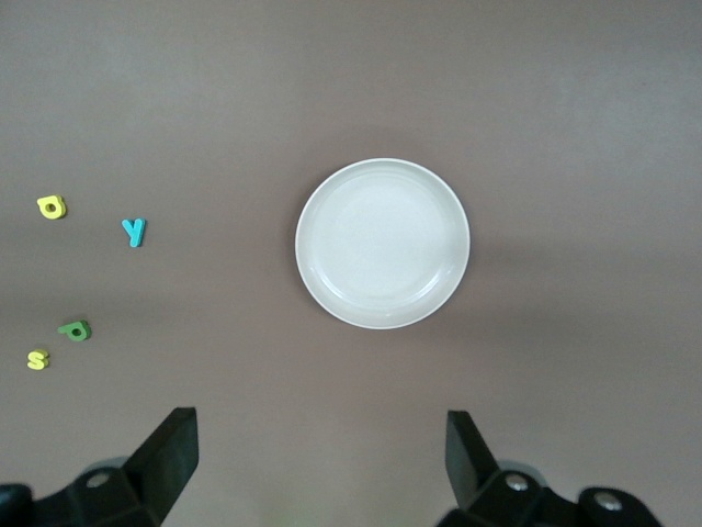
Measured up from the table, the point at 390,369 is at 0 millimeters.
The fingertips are 351 millimeters off the table.
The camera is 494 millimeters above the table.
